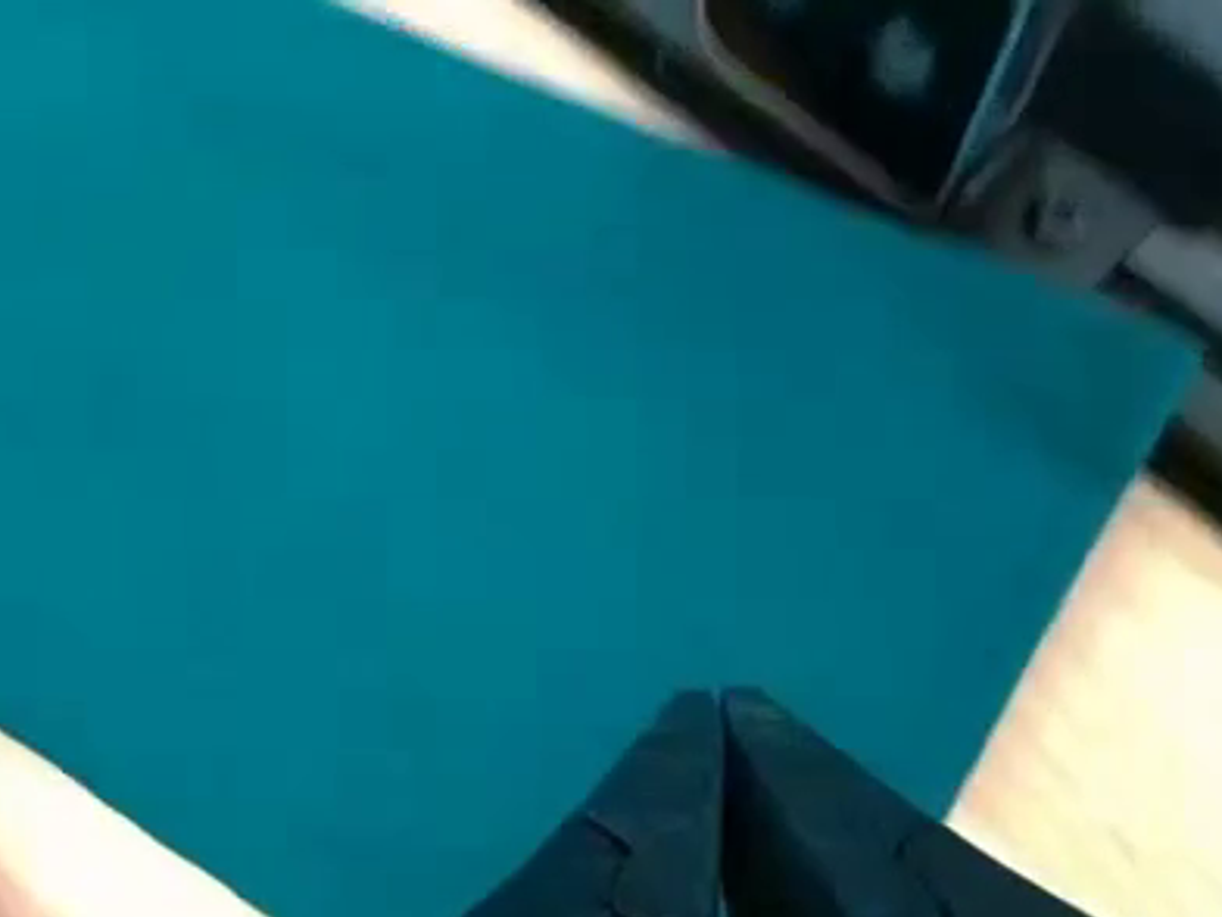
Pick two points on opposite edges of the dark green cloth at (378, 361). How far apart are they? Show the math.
True span ~ 13.0 cm
Edges: (187, 853), (490, 75)
Span in the image = sqrt((490 - 187)**2 + (853 - 75)**2) = 835 px
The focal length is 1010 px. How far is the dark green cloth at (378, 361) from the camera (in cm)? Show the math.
Depth = focal length * true span / span in the image = 1010 * 13.0 / 835 = 15.7 cm
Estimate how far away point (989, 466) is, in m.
0.141
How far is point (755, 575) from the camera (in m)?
0.142
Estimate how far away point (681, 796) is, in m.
0.079
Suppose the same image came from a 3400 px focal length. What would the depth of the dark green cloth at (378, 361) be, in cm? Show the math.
Depth = focal length * true span / span in the image = 3400 * 13.0 / 835 = 52.9 cm
